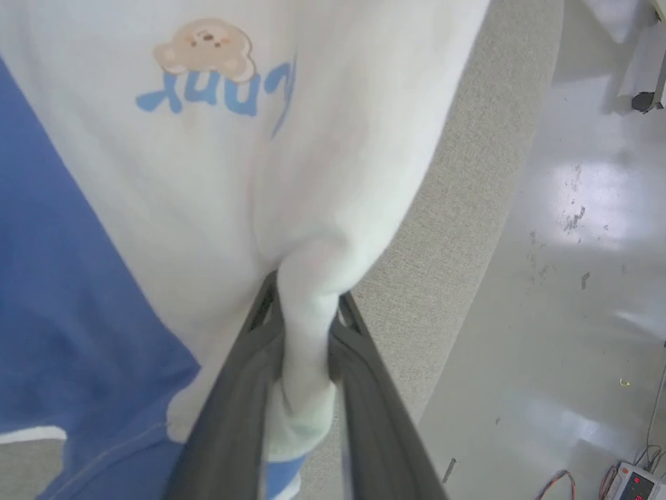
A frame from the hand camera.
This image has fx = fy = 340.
| pixel [639, 46] depth | 1097 millimetres. |
| pixel [482, 385] camera distance | 965 millimetres. |
| pixel [433, 339] range from camera | 259 millimetres. |
